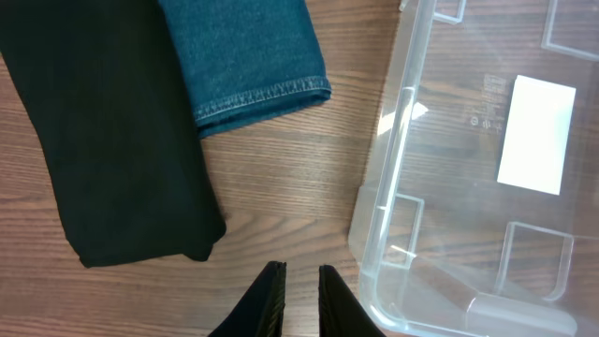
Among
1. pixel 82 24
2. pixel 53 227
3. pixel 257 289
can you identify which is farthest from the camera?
pixel 53 227

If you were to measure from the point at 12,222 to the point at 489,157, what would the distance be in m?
0.506

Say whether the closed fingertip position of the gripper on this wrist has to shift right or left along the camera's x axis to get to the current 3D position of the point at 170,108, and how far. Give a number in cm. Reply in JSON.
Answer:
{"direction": "left", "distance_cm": 10.6}

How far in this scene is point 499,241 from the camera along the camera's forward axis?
331 millimetres

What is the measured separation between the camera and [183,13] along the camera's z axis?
27.2 cm

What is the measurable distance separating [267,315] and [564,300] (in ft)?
1.363

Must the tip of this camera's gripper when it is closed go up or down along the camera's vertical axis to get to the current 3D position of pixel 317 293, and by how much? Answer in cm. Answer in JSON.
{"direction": "down", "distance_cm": 9.6}

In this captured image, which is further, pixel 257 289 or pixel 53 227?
pixel 53 227

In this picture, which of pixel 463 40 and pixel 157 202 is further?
pixel 463 40

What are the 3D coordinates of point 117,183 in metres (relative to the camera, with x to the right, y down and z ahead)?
(-0.157, 0.012, 0.258)

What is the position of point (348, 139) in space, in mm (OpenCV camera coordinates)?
(51, -33, 328)

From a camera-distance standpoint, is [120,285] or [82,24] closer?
[82,24]

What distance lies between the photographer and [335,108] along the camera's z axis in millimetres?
329

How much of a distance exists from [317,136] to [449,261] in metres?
0.197

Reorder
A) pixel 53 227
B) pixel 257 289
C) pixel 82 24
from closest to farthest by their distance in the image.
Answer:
1. pixel 257 289
2. pixel 82 24
3. pixel 53 227

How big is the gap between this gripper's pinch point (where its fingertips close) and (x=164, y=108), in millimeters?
205

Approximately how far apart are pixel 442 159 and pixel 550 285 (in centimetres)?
18.4

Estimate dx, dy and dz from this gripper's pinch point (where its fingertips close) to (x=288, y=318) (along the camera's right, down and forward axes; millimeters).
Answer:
(-12, 122, 220)

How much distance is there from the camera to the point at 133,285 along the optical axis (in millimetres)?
308

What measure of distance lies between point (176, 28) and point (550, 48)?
1.333 feet

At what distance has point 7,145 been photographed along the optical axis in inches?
12.16

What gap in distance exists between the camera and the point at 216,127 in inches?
12.22

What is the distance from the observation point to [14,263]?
303mm

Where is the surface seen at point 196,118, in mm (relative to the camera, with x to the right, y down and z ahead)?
(-96, -47, 277)

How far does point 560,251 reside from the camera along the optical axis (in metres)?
0.334

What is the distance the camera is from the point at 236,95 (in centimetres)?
27.4

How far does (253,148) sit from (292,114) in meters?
0.055
